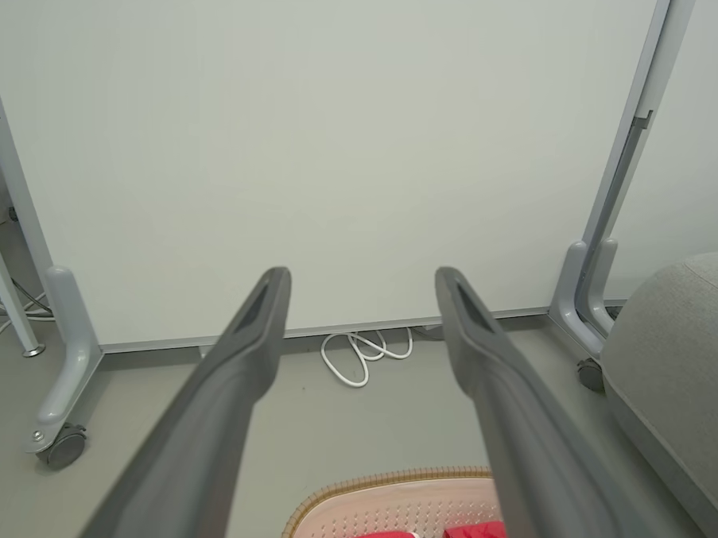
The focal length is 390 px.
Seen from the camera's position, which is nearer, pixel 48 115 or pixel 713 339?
pixel 713 339

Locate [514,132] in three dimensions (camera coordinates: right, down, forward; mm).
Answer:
(261, -231, 632)

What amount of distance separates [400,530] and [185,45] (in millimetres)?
673

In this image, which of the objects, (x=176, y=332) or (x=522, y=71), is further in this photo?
(x=176, y=332)

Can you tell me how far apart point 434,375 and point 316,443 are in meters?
0.266

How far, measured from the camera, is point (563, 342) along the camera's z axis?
864 mm

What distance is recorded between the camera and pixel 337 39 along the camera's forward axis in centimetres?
52.4

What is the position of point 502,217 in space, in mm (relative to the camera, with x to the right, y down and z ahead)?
(268, -97, 712)

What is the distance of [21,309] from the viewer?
770 mm

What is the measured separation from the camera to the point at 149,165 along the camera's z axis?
57.1cm

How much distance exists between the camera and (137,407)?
699mm

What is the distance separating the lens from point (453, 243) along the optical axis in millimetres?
725

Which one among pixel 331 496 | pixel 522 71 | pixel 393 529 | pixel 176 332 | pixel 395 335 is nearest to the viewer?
pixel 331 496

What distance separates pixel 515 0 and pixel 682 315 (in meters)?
0.498

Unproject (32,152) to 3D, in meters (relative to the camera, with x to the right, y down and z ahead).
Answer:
(-0.457, -0.163, 0.537)

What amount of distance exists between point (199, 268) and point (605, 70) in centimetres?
75.5

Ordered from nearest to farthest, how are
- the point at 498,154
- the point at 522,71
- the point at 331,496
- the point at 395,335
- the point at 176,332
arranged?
the point at 331,496, the point at 522,71, the point at 498,154, the point at 176,332, the point at 395,335

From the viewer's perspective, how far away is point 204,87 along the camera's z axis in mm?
529

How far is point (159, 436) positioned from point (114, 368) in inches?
33.73

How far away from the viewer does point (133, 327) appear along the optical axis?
27.81 inches

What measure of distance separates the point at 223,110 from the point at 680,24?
0.747 m

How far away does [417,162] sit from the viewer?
2.072ft

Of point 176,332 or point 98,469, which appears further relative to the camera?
point 176,332
